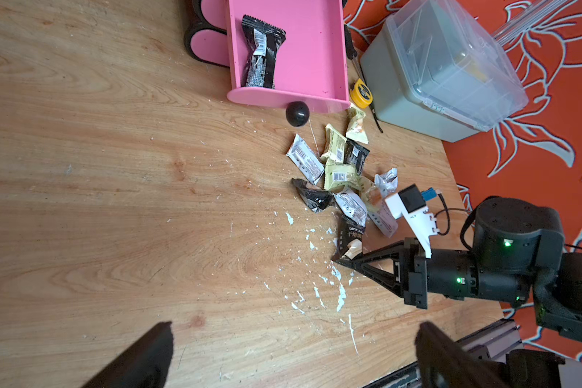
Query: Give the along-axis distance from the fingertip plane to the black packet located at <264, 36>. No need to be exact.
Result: 0.28 metres along the approach axis.
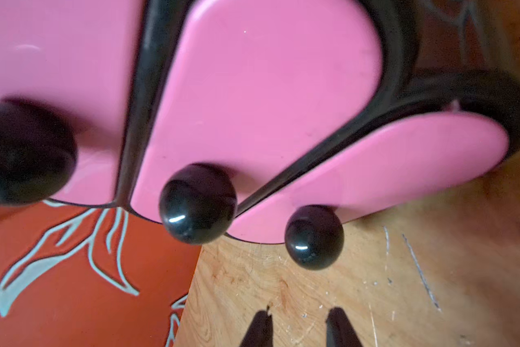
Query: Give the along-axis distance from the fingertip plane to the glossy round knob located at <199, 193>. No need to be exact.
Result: 0.02 metres along the approach axis.
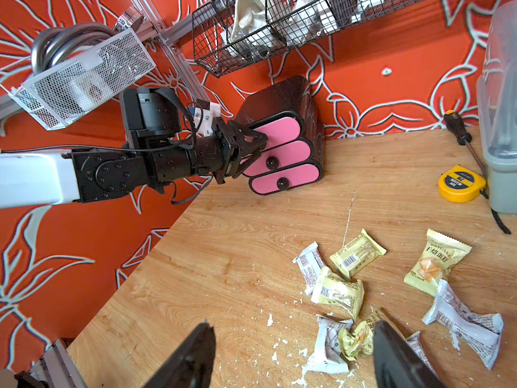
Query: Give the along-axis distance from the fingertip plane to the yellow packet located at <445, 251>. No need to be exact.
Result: 0.20 metres along the approach axis.
